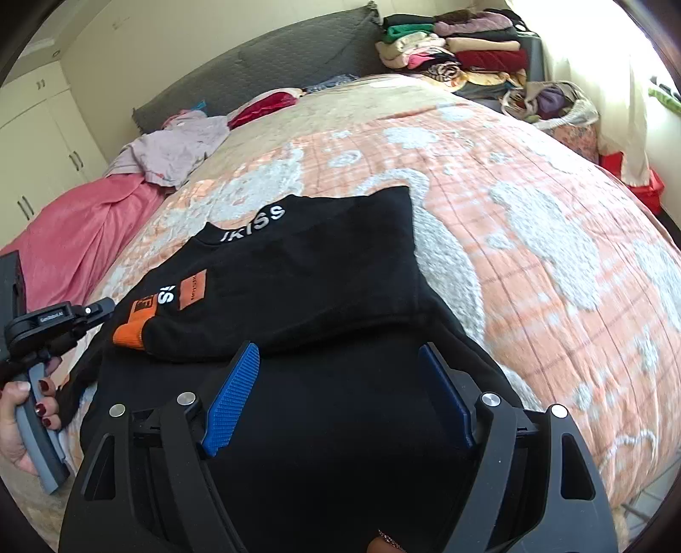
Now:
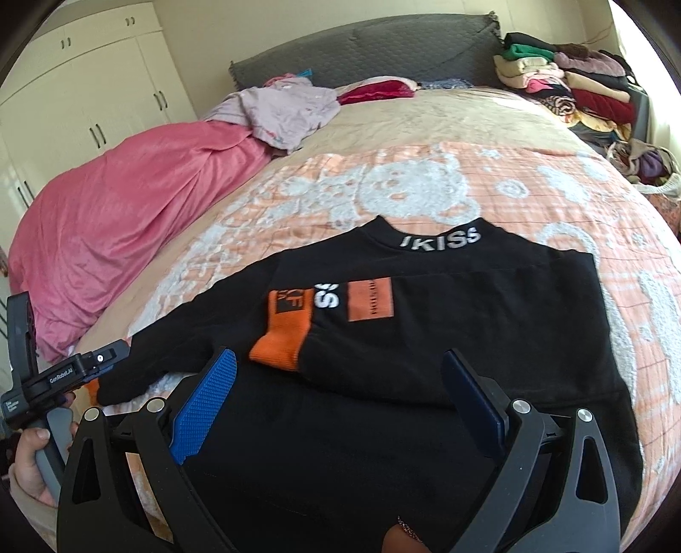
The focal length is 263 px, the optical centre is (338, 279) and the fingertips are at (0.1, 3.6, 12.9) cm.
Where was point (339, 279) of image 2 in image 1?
[177, 281]
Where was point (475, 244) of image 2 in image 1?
[279, 220]
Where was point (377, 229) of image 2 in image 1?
[207, 234]
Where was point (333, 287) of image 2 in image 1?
[171, 288]
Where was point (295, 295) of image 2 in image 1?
[147, 299]
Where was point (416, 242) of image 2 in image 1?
[232, 234]
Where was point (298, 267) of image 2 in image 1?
[155, 281]
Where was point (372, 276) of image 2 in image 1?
[196, 271]
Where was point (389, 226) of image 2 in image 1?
[217, 229]
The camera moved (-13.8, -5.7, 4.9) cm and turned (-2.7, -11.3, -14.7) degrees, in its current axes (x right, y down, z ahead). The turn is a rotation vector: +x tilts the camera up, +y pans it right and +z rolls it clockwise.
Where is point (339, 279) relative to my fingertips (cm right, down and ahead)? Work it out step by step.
Match in image 1: (177, 281)
Lens distortion: too large to triangulate
Depth by eye ≈ 27.1 cm
Right of the camera = (x - centre x) × depth / focal length = (339 - 338) × 27.1 / 263 = 0.1 cm
Down from the camera = (y - centre y) × depth / focal length = (279 - 279) × 27.1 / 263 = 0.0 cm
From the fingertips = (right, down, depth) - fingertips = (0.1, 0.0, 27.1) - (0.1, 3.6, 12.9) = (0.0, -3.6, 14.2) cm
Between the fingers? no
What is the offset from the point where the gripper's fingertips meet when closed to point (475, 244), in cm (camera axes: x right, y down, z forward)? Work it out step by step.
Match in image 1: (279, 220)
Lens distortion: too large to triangulate
Depth by eye ≈ 25.6 cm
Right of the camera ≈ 14.9 cm
Down from the camera ≈ -3.8 cm
From the fingertips = (right, down, depth) - fingertips = (14.9, -3.8, 25.6) - (0.1, 3.6, 12.9) = (14.8, -7.4, 12.7) cm
Between the fingers? no
